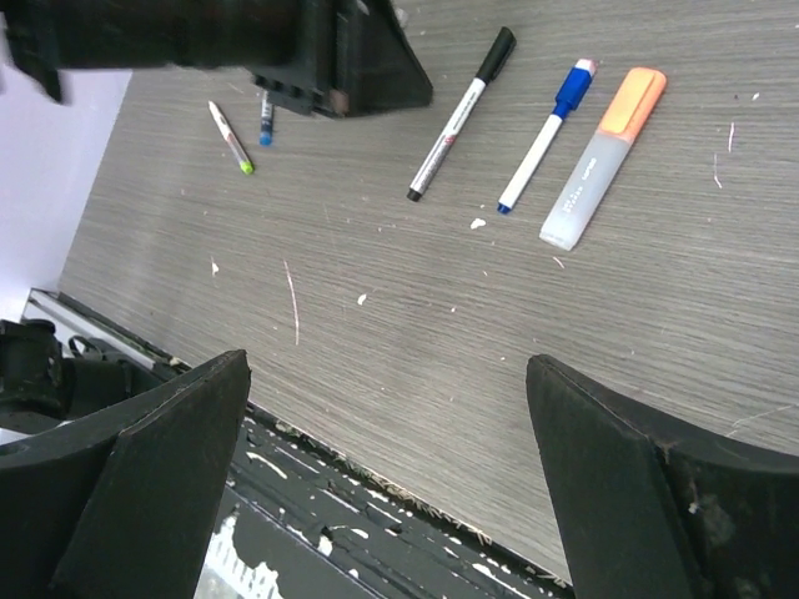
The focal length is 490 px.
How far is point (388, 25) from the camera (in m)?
0.264
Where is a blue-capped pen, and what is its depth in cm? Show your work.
Position in the image: (576, 86)
Endpoints: (504, 213), (589, 60)
Apparent span = sqrt((589 - 504)^2 + (213 - 60)^2) = 175 px
True span: about 11.0 cm
Depth = focal length * true span / apparent span = 490 * 11.0 / 175 = 30.8 cm
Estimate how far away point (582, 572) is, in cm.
10.7
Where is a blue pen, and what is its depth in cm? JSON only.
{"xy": [267, 130], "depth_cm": 48.3}
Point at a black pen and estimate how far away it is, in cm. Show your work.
Position in the image: (503, 46)
Endpoints: (413, 200), (511, 32)
Apparent span = sqrt((511 - 413)^2 + (200 - 32)^2) = 194 px
True span: about 13.9 cm
Depth = focal length * true span / apparent span = 490 * 13.9 / 194 = 35.1 cm
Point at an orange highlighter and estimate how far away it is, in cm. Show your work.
Position in the image: (642, 87)
Endpoints: (553, 245), (652, 69)
Apparent span = sqrt((652 - 553)^2 + (245 - 69)^2) = 202 px
True span: about 11.6 cm
Depth = focal length * true span / apparent span = 490 * 11.6 / 202 = 28.1 cm
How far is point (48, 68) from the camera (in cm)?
18.9
